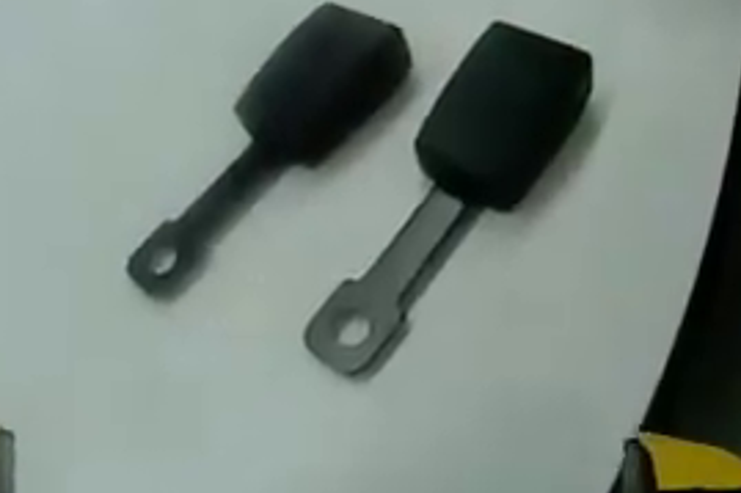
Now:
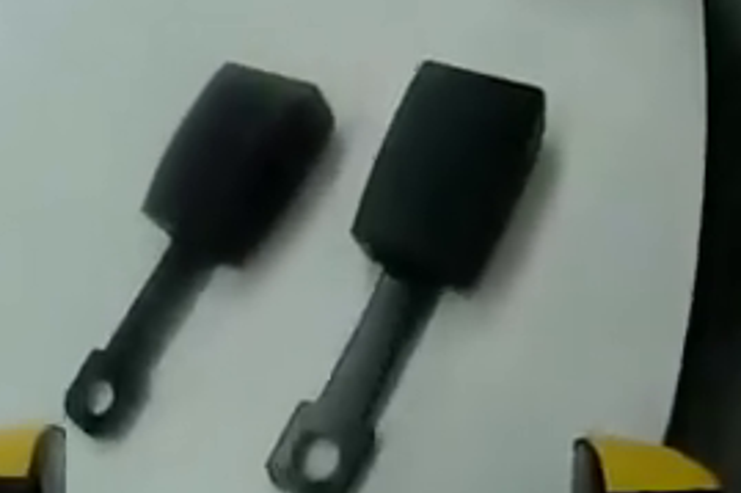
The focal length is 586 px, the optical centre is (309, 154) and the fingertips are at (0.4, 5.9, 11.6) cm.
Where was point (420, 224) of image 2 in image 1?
[473, 143]
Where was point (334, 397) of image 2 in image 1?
[374, 281]
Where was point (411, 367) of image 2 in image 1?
[447, 267]
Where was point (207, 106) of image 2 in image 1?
[305, 33]
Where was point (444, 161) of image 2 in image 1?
[501, 98]
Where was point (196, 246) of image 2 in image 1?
[275, 146]
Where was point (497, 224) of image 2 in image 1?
[541, 162]
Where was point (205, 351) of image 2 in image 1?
[267, 232]
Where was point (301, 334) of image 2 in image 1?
[355, 226]
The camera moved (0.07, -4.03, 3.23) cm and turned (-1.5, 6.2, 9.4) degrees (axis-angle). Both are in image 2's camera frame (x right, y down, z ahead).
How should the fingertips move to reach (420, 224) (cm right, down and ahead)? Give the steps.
Same point in image 1: (473, 143)
Lens distortion: small
Without the rotation = (473, 143) rotated by (1.5, -6.2, -9.4) degrees = (402, 107)
Parallax in y = 107 − 224 = -117 px
Pixels from centre = 107 − 154 = -47 px
Depth = (focal length × move down − pixels from centre × move ahead) / parallax = (586 × (-4.03) − (-47) × 3.23) / (-117) = (-2361.58 − (-151.81)) / (-117) = -2209.77 / (-117) = 18.9 cm
Right of the camera = (x − centre x) × depth / focal length = (420 − 309) × 18.9 / 586 = 3.6 cm
Down from the camera = (y − centre y) × depth / focal length = (224 − 154) × 18.9 / 586 = 2.3 cm
From the fingertips = (right, down, depth) − fingertips = (3.6, 2.3, 18.9) − (0.4, 5.9, 11.6) = (3.2, -3.6, 7.3) cm
If I closed now, would that point be between the fingertips? no
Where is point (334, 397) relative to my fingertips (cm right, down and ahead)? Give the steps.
Same point in image 1: (374, 281)
Lens distortion: too large to triangulate
Depth ≈ 17.5 cm
Right of the camera ≈ 0.8 cm
Down from the camera ≈ 7.7 cm
From the fingertips = (right, down, depth) − fingertips = (0.8, 7.7, 17.5) − (0.4, 5.9, 11.6) = (0.4, 1.8, 5.9) cm
If I closed now, would that point be between the fingertips? no
